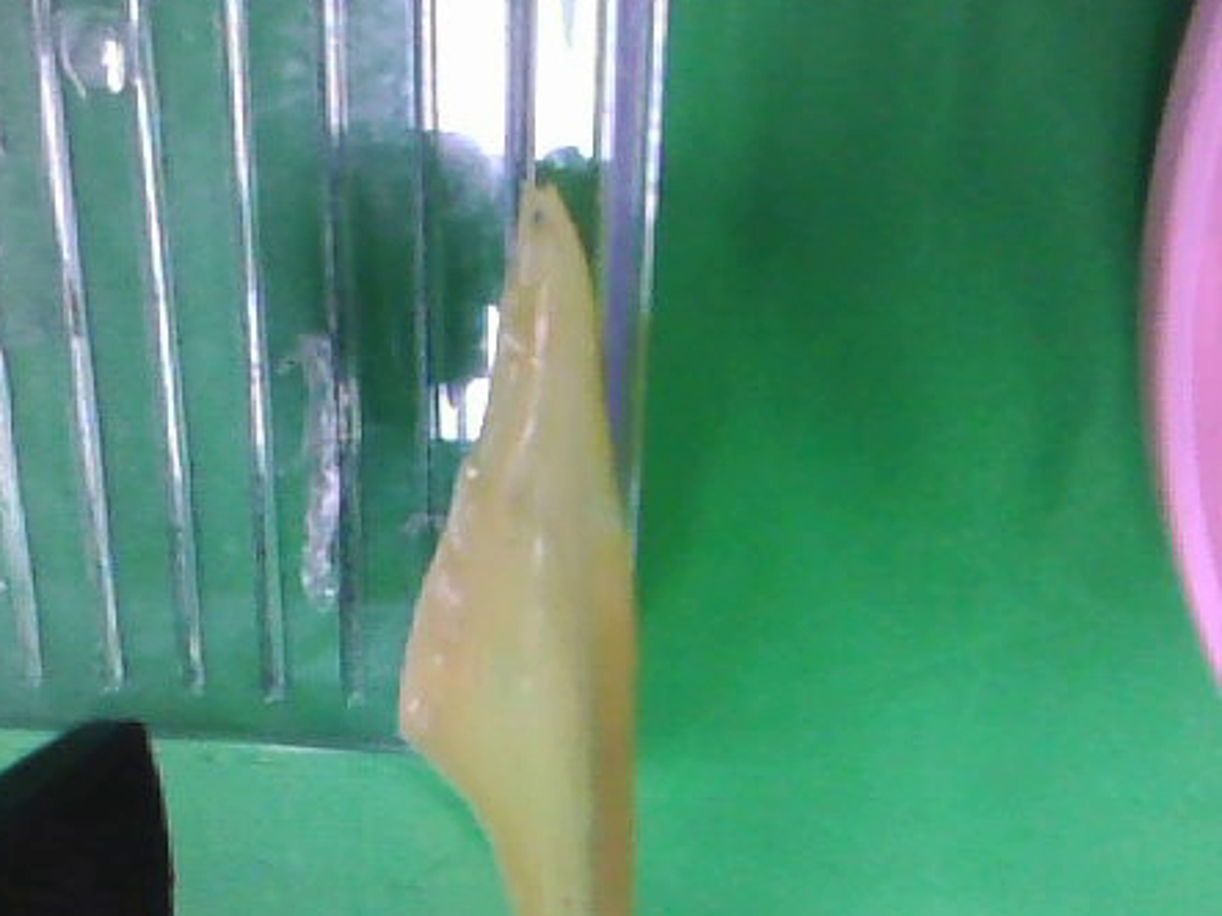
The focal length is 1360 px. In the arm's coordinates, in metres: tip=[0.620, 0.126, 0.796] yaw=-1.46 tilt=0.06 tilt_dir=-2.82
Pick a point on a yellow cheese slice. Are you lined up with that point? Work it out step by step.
Yellow cheese slice: pixel (544, 674)
Where the gripper would land: (695, 494)
Error right in the image ≈ -0.018 m
Error up in the image ≈ -0.007 m
Image right, in the arm's axes = (cos(yaw), sin(yaw)) = (cos(-1.46), sin(-1.46)) = (0.111, -0.994)
Image up, in the arm's axes = (-sin(yaw), cos(yaw)) = (0.994, 0.111)
Move = error right * image right + error up * image up = -0.018 * (0.111, -0.994) + (-0.007) * (0.994, 0.111) = (-0.009, 0.017) m
Goal = tip + move = (0.620, 0.126) + (-0.009, 0.017) = (0.611, 0.143) m
Length of the move = sqrt((-0.009)^2 + 0.017^2) = 0.019 m
Lined up (within 0.02 m)? 0.019 < 0.02, so yes
